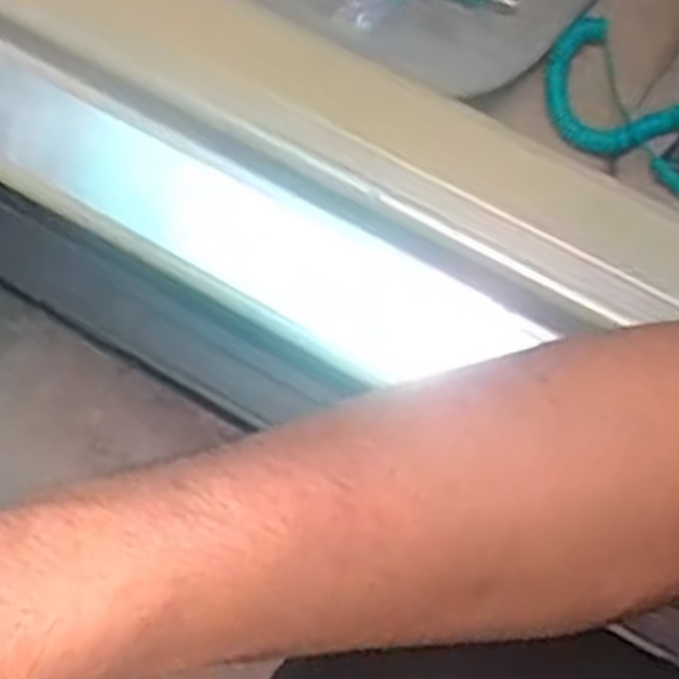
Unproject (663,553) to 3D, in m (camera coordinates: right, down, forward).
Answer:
(0.092, 0.061, 0.318)

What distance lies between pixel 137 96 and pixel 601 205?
0.624ft

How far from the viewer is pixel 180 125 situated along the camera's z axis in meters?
0.468

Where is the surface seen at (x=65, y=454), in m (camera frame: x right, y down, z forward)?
(-0.188, 0.079, 0.803)

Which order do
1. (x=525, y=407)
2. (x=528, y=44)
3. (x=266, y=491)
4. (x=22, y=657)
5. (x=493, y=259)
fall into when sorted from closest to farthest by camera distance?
(x=22, y=657), (x=266, y=491), (x=525, y=407), (x=493, y=259), (x=528, y=44)

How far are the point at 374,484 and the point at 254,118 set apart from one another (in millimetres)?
213

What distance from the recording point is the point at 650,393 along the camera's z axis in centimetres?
31.4

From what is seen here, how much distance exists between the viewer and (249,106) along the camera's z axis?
1.485ft

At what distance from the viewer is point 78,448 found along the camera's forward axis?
80.7 centimetres

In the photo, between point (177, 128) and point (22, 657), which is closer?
point (22, 657)

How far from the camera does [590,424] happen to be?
30.5cm

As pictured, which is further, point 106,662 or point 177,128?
point 177,128

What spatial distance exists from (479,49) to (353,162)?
171 millimetres

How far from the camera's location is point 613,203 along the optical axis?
0.433 metres

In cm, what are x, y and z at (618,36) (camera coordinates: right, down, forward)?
(14.6, -15.9, 59.5)

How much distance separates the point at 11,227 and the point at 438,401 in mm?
296

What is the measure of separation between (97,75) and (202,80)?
4.5 cm

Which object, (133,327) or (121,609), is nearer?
(121,609)

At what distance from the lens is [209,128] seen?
18.18 inches

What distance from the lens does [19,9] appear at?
0.480 meters

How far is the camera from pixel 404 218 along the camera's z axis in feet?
1.441

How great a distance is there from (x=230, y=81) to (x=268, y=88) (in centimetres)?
1.7

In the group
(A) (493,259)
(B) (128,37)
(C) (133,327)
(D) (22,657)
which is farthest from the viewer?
(C) (133,327)
